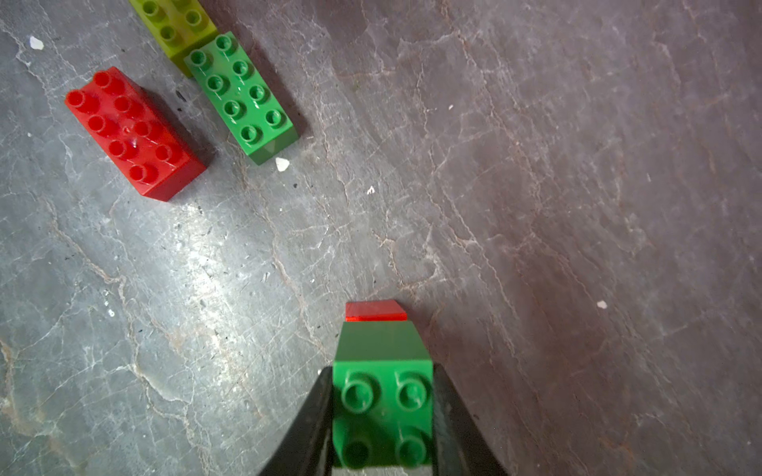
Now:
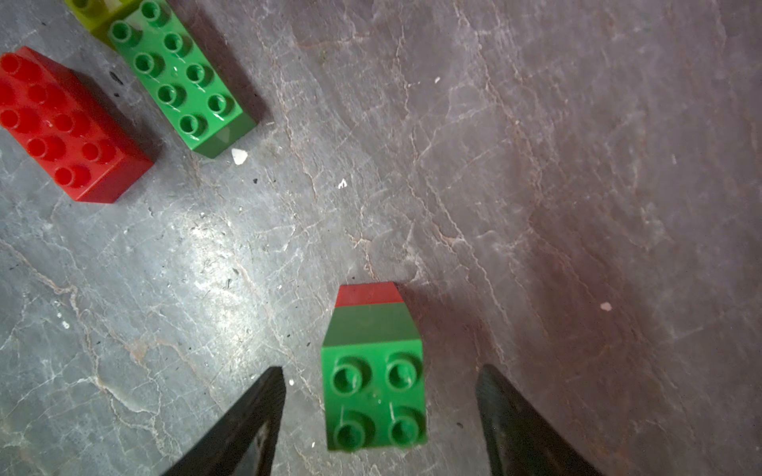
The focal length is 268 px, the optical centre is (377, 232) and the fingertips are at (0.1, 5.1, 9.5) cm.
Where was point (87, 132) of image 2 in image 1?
[160, 137]
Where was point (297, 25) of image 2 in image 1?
[335, 60]
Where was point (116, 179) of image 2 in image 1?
[177, 179]
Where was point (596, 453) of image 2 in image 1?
[603, 446]
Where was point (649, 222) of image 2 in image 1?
[633, 230]
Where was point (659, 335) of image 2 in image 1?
[650, 332]
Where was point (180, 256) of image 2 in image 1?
[225, 251]
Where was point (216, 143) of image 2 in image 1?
[264, 152]
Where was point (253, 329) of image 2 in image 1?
[286, 320]
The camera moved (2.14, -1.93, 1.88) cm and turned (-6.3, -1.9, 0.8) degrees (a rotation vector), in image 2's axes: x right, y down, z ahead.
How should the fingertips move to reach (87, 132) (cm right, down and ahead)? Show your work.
Same point in image 1: (160, 137)
Lens distortion: small
Corrected for the turn = (160, 137) rotated by (6.3, 1.9, -0.8) degrees = (163, 109)
Shift in x = 163 − 87 = 76 px
Pixels from centre = 163 − 377 = -214 px
Depth = (focal length × move right − pixels from centre × move ahead) / shift = (268 × 2.14 − (-214) × 1.88) / 76 = (573.52 − (-402.32)) / 76 = 975.84 / 76 = 12.8 cm
Right of the camera ≈ -13.9 cm
Down from the camera ≈ -4.5 cm
From the fingertips = (right, down, depth) − fingertips = (-13.9, -4.5, 12.8) − (0.1, 5.1, 9.5) = (-14.0, -9.6, 3.3) cm
Between the fingers? no
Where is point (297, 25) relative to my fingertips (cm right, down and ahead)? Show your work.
Same point in image 1: (335, 60)
Lens distortion: small
Corrected for the turn = (335, 60) rotated by (6.3, 1.9, -0.8) degrees = (338, 17)
Shift in x = 338 − 297 = 41 px
Pixels from centre = 338 − 377 = -39 px
Depth = (focal length × move right − pixels from centre × move ahead) / shift = (268 × 2.14 − (-39) × 1.88) / 41 = (573.52 − (-73.32)) / 41 = 646.84 / 41 = 15.8 cm
Right of the camera ≈ -4.7 cm
Down from the camera ≈ -11.4 cm
From the fingertips = (right, down, depth) − fingertips = (-4.7, -11.4, 15.8) − (0.1, 5.1, 9.5) = (-4.8, -16.5, 6.3) cm
Between the fingers? no
